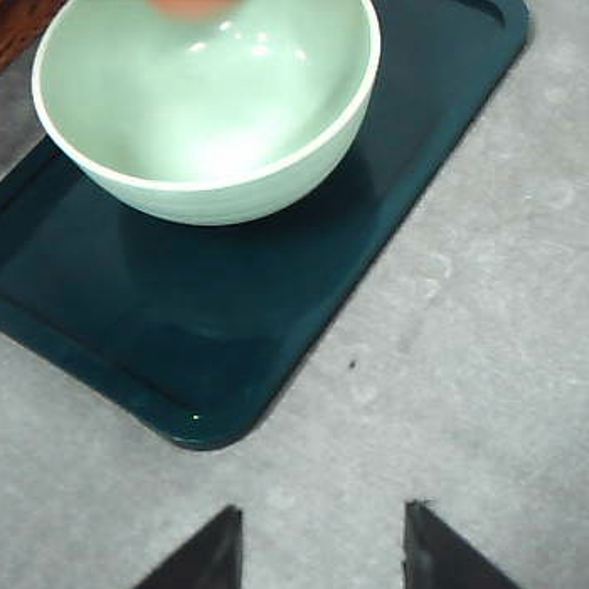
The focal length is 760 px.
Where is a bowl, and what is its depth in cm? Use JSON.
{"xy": [209, 86], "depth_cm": 34.3}
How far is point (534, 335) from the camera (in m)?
0.299
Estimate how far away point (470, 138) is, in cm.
34.3
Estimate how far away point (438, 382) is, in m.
0.293
